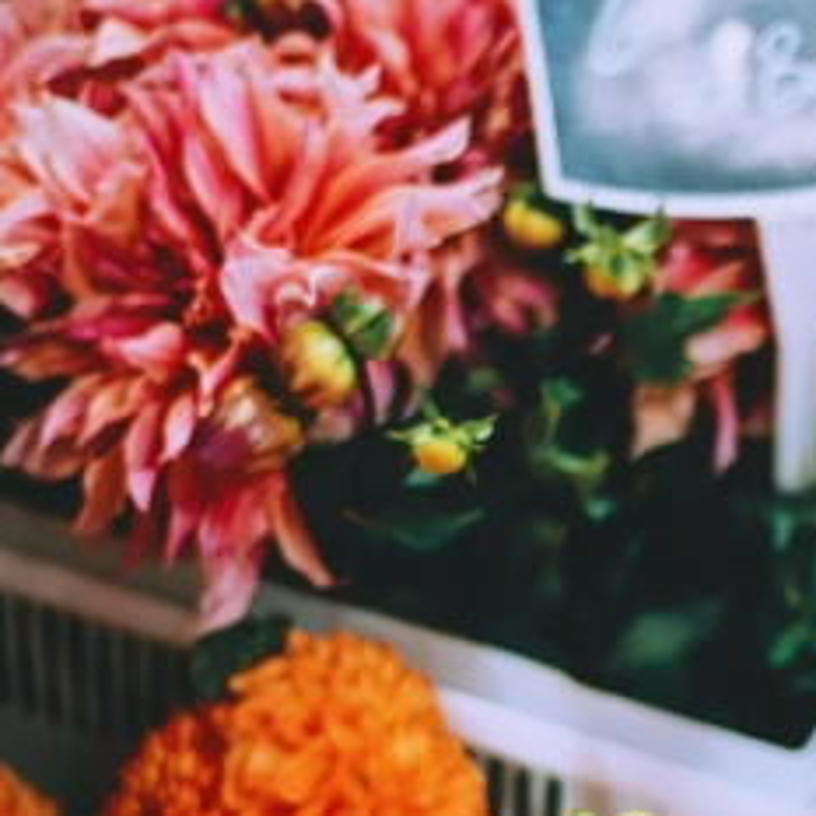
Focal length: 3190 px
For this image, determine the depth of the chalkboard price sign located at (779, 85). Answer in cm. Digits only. 65.3
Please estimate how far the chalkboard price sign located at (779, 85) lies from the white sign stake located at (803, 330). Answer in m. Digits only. 0.052
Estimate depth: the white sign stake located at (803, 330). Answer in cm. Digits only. 67.1
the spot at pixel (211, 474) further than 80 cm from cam No
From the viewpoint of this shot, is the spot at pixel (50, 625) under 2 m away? Yes
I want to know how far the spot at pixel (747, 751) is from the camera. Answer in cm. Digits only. 67.1
